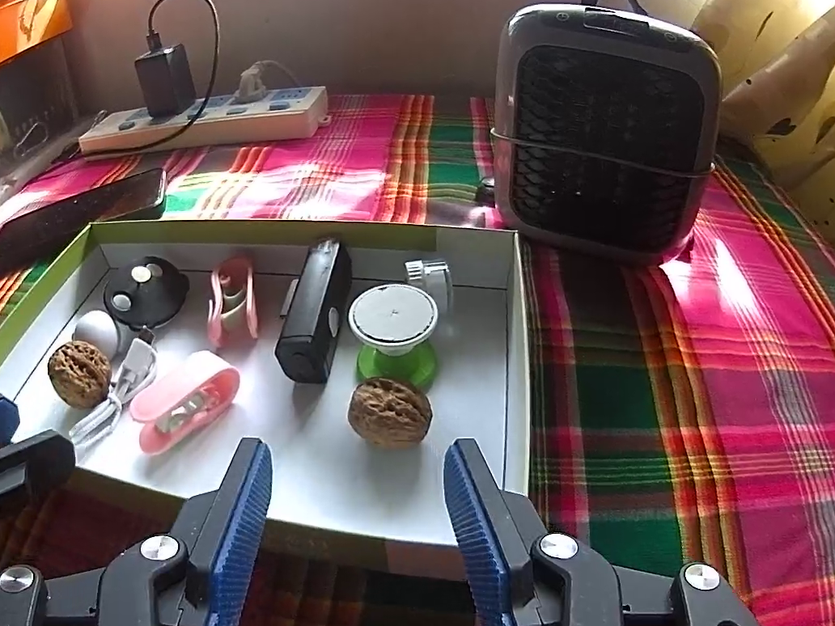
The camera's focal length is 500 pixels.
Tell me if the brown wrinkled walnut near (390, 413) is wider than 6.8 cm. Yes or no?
no
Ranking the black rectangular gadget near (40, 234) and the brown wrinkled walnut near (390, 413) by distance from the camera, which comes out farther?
the black rectangular gadget
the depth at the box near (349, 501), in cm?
approximately 16.9 cm
